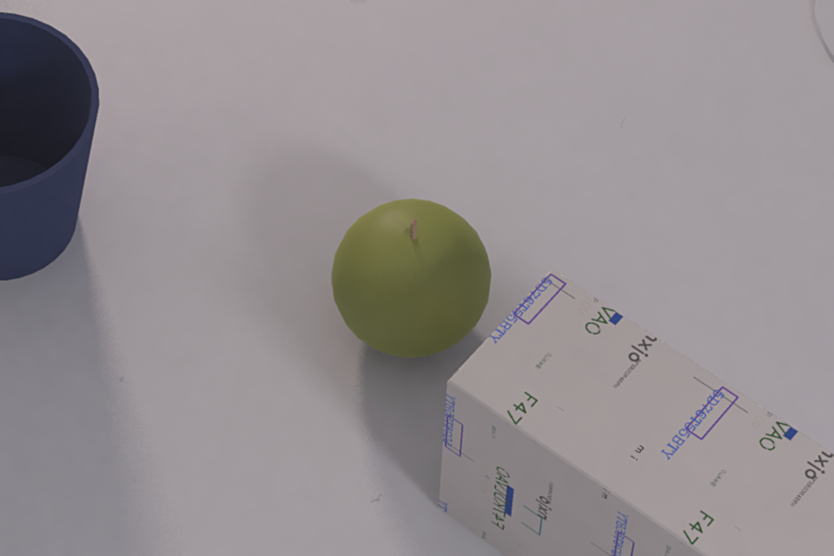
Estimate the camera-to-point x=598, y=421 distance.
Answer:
about 1.131 m
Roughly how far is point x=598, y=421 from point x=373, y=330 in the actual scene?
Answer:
about 0.128 m
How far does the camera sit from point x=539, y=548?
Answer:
about 1.183 m
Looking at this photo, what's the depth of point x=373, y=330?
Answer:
about 1.223 m
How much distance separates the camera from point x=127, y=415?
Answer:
about 1.237 m
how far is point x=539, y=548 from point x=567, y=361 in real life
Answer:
about 0.082 m
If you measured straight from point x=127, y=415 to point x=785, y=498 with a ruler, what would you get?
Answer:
about 0.277 m
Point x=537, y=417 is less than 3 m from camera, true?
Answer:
yes
